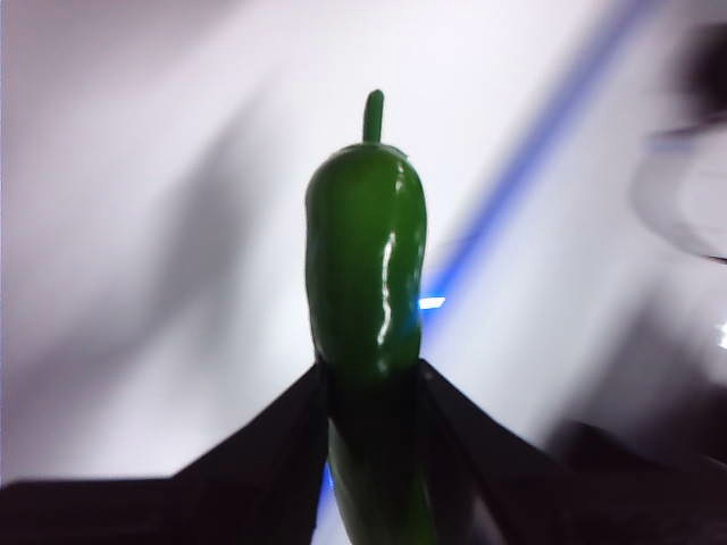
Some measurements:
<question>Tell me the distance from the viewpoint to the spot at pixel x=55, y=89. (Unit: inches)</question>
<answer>7.6 inches</answer>
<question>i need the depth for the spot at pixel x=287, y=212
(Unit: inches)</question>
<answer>9.3 inches</answer>
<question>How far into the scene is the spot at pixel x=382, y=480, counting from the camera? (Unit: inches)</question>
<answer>4.7 inches</answer>
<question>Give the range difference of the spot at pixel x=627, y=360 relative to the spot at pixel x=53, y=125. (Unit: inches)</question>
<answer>6.4 inches</answer>
